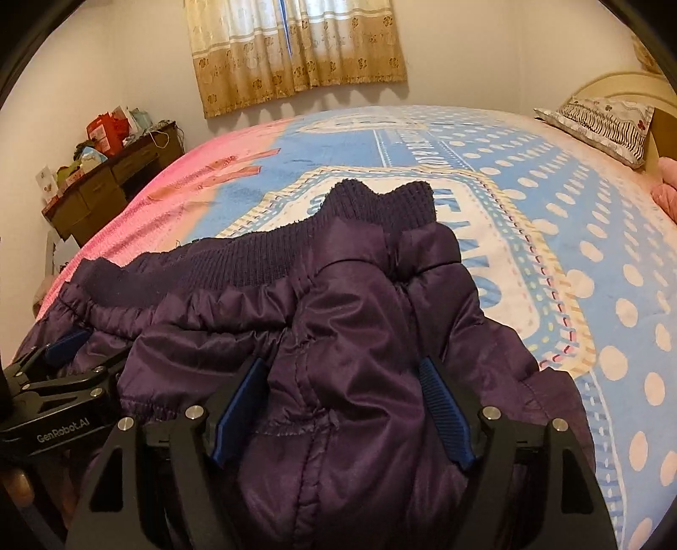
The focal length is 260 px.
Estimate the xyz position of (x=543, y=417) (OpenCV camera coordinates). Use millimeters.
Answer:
(85, 53, 72)

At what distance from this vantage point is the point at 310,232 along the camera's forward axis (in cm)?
12.9

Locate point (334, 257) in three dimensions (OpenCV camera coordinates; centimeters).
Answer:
(-0.2, -1.3, 11.2)

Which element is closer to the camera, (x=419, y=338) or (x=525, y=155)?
(x=419, y=338)

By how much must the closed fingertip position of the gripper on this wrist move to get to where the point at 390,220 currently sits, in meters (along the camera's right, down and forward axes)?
(0.026, -0.072, 0.001)

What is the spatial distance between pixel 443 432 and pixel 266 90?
172.9cm

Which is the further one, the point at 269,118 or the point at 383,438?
the point at 269,118

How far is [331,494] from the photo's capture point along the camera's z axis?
0.06 metres

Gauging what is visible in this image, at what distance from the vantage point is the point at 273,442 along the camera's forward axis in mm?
79

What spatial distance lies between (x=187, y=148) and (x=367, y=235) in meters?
1.97

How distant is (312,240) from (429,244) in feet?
0.19

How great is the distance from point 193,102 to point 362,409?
195.4 centimetres

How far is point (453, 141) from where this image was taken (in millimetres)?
361

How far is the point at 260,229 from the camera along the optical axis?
0.735 ft

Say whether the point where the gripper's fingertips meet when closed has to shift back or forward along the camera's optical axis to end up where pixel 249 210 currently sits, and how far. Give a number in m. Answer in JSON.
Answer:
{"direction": "forward", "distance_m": 0.126}

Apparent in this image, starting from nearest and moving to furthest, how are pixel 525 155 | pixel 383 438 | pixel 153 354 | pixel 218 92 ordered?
pixel 383 438, pixel 153 354, pixel 525 155, pixel 218 92

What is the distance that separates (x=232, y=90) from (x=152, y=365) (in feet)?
5.68

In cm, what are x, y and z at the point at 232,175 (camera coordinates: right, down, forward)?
(-17.4, -18.3, 36.3)

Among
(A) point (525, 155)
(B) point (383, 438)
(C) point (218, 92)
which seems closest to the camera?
(B) point (383, 438)

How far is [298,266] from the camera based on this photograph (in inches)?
4.71

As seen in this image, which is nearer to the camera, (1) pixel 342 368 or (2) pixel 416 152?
(1) pixel 342 368

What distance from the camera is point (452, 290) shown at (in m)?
0.11

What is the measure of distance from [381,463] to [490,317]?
4.05 inches

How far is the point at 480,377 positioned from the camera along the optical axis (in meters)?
0.09

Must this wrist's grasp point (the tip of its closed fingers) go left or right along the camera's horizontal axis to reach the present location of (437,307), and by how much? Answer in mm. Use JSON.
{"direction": "right", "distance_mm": 43}

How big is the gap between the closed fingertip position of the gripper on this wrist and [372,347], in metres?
0.04

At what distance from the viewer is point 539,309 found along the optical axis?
0.12m
